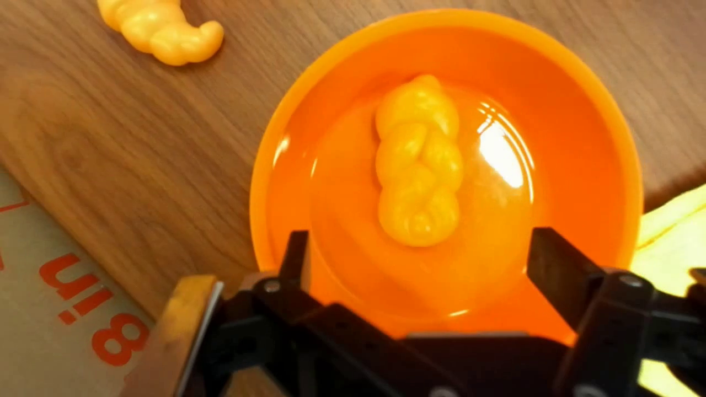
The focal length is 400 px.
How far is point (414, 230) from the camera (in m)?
0.185
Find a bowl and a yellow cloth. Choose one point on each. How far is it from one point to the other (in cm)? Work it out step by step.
Bowl: pixel (547, 146), depth ≈ 20.2 cm
Yellow cloth: pixel (670, 252), depth ≈ 19.8 cm
Offset in the image plane ≈ 7.8 cm
Depth offset = 20.2 - 19.8 = 0.4 cm
Straight-line distance = √(offset in the image plane² + depth offset²) = √(7.8² + 0.4²) = 7.8 cm
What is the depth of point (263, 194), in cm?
16.9
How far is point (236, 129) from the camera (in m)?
0.208
